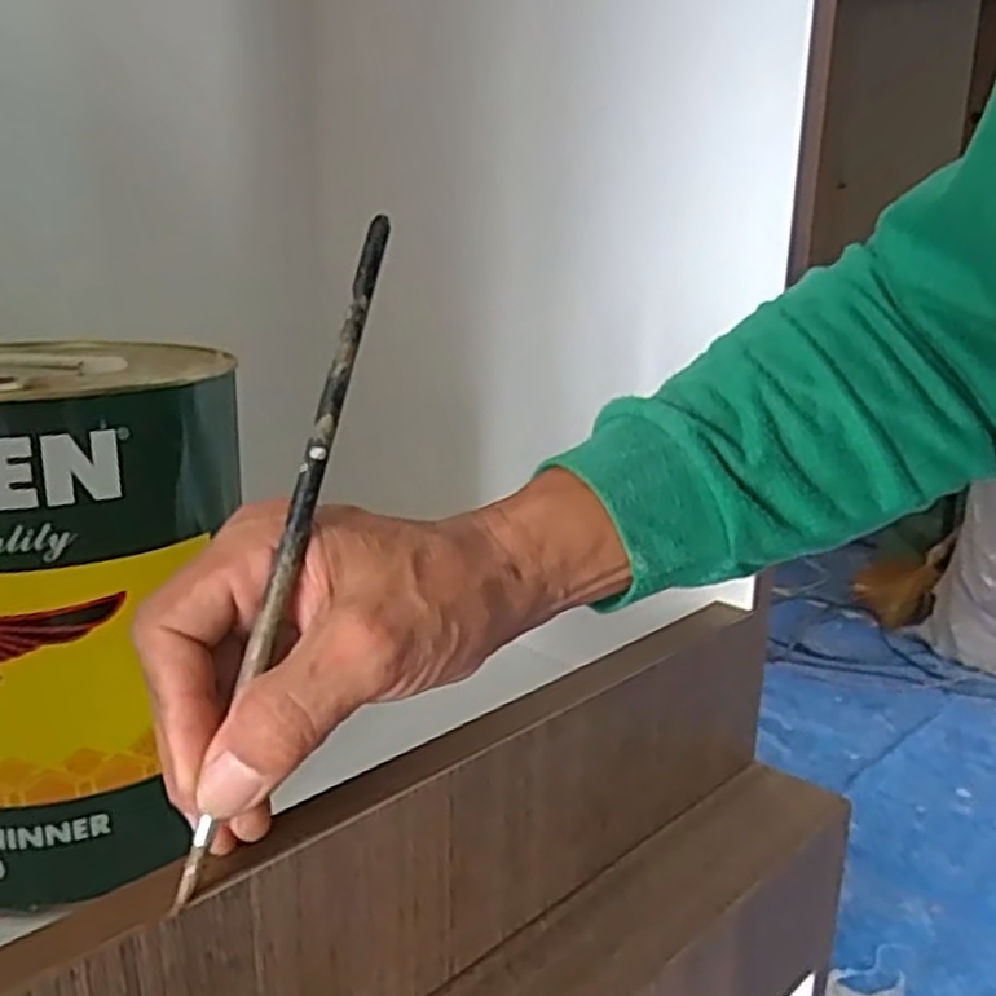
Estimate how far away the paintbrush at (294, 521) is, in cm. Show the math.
Opposite edges: (386, 214), (188, 899)
Physical size parallel to the image plane ≈ 21.1 cm
Size in the image = √((386 - 188)² + (899 - 214)²) = 713 px
Focal length ≈ 960 px
Depth = focal length × physical size / size in the image = 960 × 21.1 / 713 = 28.4 cm
